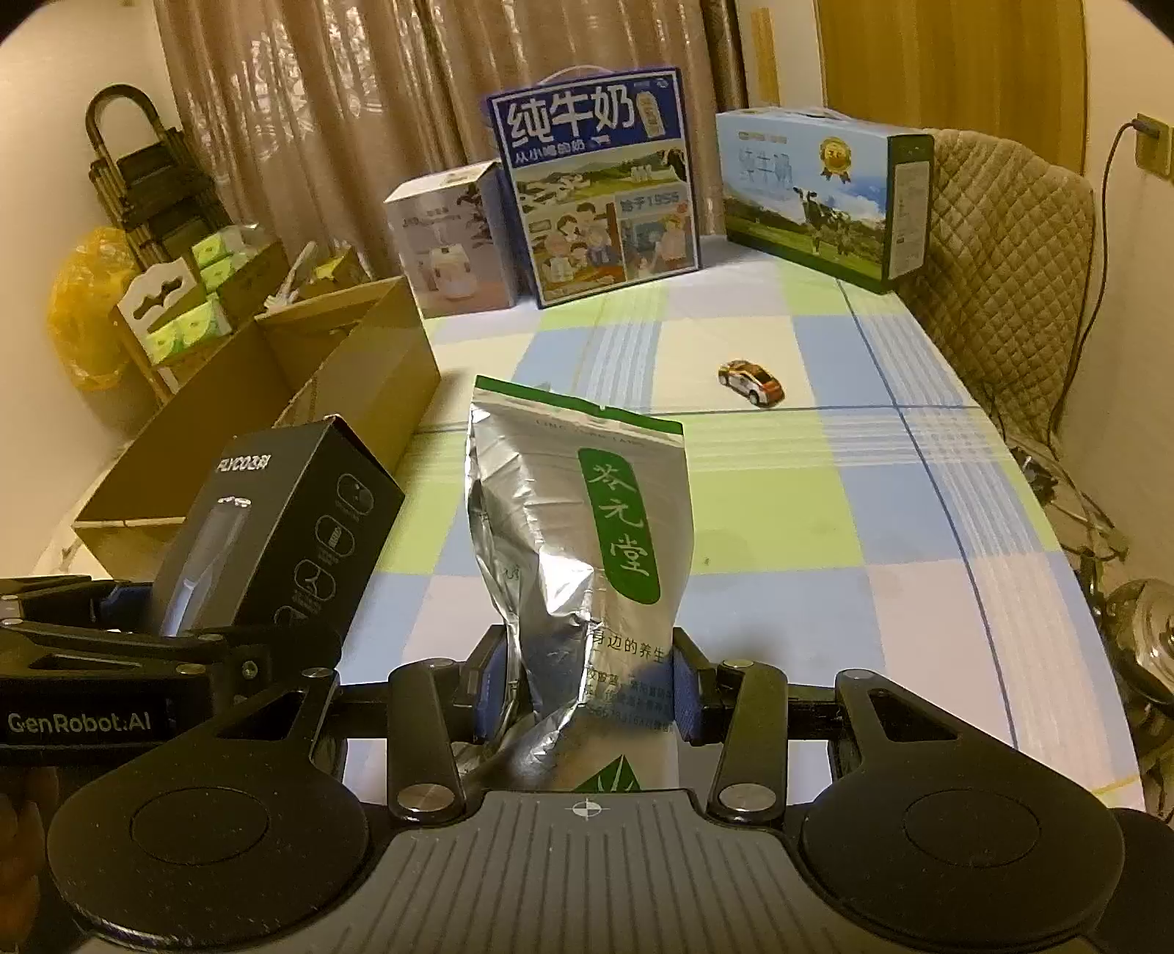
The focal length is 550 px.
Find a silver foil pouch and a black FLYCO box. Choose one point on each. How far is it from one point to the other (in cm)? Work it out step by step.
Silver foil pouch: pixel (580, 514), depth ≈ 13.6 cm
Black FLYCO box: pixel (283, 534), depth ≈ 14.6 cm
Gap in the image plane ≈ 8.9 cm
Depth gap = 14.6 - 13.6 = 1.0 cm
Distance = √(gap in the image plane² + depth gap²) = √(8.9² + 1.0²) = 9.0 cm
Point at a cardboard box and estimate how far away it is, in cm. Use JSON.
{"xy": [825, 190], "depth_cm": 53.9}
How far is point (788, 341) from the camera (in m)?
0.52
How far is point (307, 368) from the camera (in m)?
0.57
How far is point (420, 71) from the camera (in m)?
1.17
